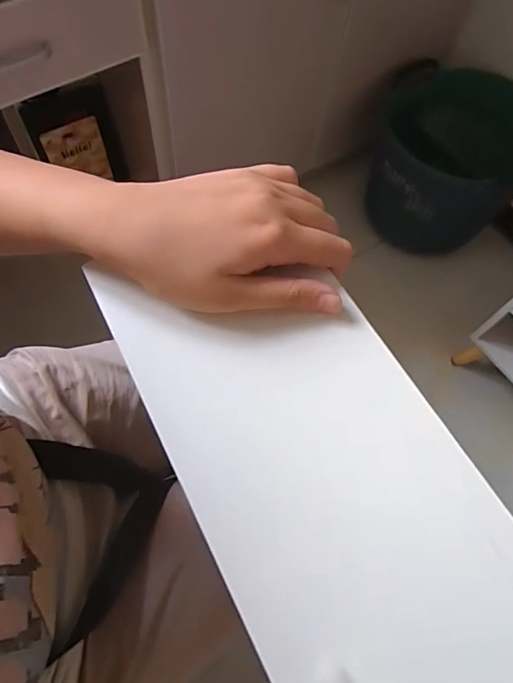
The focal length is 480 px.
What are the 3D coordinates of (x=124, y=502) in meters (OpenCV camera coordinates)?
(-0.141, 0.167, 0.517)

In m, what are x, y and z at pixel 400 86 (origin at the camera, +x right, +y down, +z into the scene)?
(0.322, -0.577, 1.050)

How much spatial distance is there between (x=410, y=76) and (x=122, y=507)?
41.21 inches

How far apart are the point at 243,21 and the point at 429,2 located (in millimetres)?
426

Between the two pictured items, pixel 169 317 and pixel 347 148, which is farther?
pixel 347 148

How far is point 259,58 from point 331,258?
78.2 cm

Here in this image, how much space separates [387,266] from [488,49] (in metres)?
0.540

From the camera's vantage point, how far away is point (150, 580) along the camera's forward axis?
0.438 metres

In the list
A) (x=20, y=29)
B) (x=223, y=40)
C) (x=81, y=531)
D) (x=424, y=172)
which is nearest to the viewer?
(x=81, y=531)

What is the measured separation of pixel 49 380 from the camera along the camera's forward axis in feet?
1.596

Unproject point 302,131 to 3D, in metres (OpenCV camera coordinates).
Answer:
(0.104, -0.486, 1.065)

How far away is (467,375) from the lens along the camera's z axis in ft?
3.609

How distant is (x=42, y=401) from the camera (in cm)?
47.7

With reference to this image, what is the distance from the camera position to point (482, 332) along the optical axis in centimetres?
98.2

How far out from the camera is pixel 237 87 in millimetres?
930

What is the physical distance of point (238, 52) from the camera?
2.771 ft

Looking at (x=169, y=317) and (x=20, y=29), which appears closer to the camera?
(x=169, y=317)

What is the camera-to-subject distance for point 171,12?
73.1cm

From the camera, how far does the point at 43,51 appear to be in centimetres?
57.0

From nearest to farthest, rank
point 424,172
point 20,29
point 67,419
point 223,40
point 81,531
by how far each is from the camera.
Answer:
point 81,531
point 67,419
point 20,29
point 223,40
point 424,172

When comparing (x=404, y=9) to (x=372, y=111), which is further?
(x=372, y=111)

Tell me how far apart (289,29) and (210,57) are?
15.2 cm

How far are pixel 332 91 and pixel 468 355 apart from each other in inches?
25.29
